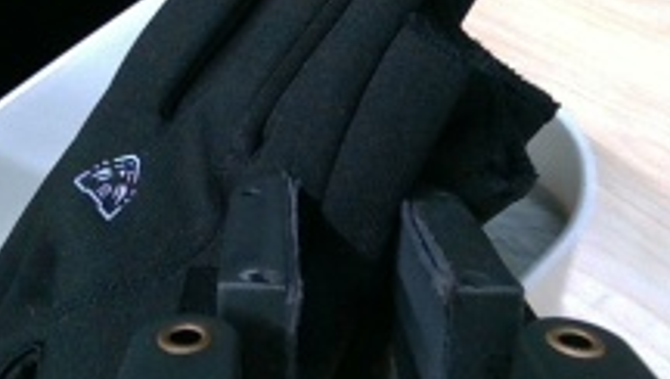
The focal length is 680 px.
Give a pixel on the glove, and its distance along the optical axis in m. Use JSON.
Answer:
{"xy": [237, 119], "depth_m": 0.108}

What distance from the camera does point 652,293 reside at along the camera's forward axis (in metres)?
0.270

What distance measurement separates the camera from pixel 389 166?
9.6cm

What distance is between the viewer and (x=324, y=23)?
0.358 ft

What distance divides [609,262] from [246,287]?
9.47 inches

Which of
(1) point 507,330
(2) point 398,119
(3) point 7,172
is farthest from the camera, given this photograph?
(3) point 7,172

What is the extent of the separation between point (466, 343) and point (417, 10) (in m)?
0.052

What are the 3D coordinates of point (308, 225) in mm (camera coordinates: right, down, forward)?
(-4, 5, 96)

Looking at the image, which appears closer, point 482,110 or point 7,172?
point 482,110

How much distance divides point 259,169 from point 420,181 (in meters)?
0.024

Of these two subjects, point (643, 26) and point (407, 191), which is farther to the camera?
point (643, 26)

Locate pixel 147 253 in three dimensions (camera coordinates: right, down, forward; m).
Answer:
(-0.030, 0.010, 0.105)

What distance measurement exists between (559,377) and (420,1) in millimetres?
60

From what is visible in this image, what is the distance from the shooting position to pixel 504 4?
0.367m

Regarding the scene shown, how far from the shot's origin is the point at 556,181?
22.7 centimetres

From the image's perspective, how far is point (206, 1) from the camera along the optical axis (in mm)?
118

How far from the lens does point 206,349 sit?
6.6cm

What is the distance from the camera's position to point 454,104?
0.098 m
